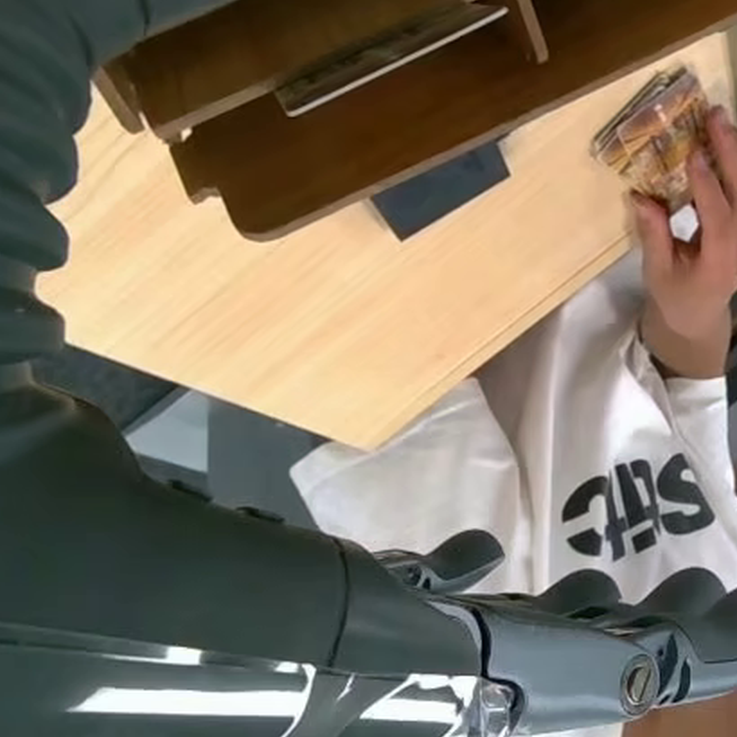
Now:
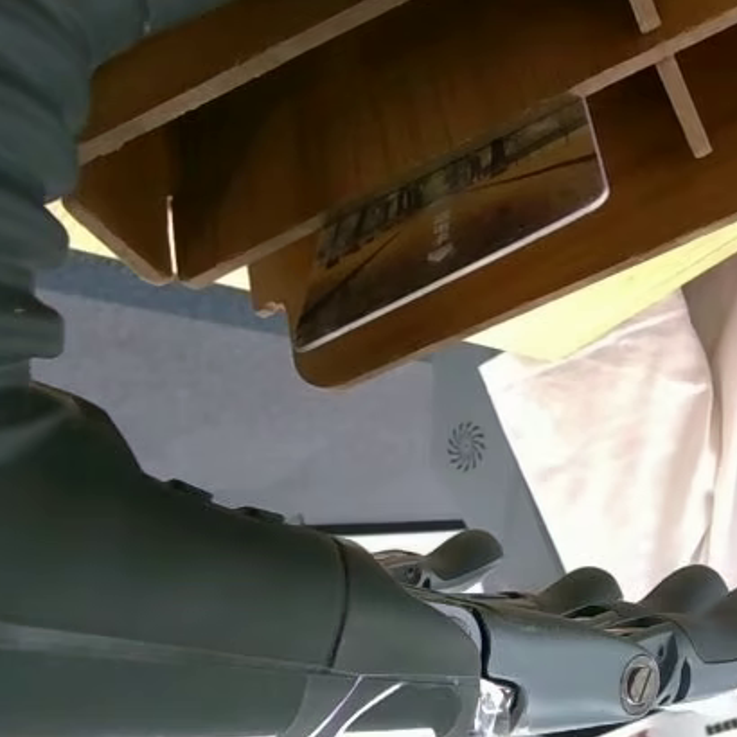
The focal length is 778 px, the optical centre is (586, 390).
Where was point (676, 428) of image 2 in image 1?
[489, 501]
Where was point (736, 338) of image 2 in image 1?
[533, 424]
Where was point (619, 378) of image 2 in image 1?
[430, 461]
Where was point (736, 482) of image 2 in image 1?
[549, 548]
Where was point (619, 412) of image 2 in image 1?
[434, 494]
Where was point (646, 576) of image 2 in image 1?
hidden
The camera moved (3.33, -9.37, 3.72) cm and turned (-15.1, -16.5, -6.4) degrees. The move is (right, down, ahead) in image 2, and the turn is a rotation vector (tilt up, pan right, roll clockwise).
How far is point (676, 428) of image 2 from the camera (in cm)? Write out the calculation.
Same point in image 1: (489, 501)
Lens distortion: small
With the camera's turn undone = (489, 501) rotated by (15.1, 16.5, 6.4) degrees = (715, 295)
Parallax in y = 295 - 428 = -133 px
Pixels from centre = 295 - 390 = -95 px
Depth = (focal length * move down - pixels from centre * move ahead) / parallax = (778 * (-9.37) - (-95) * 3.72) / (-133) = (-7289.86 - (-353.4)) / (-133) = -6936.46 / (-133) = 52.2 cm
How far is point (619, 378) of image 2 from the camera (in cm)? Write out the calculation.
Same point in image 1: (430, 461)
Lens distortion: small
With the camera's turn undone = (430, 461) rotated by (15.1, 16.5, 6.4) degrees = (661, 249)
Parallax in y = 249 - 378 = -129 px
Pixels from centre = 249 - 390 = -141 px
Depth = (focal length * move down - pixels from centre * move ahead) / parallax = (778 * (-9.37) - (-141) * 3.72) / (-129) = (-7289.86 - (-524.52)) / (-129) = -6765.34 / (-129) = 52.4 cm
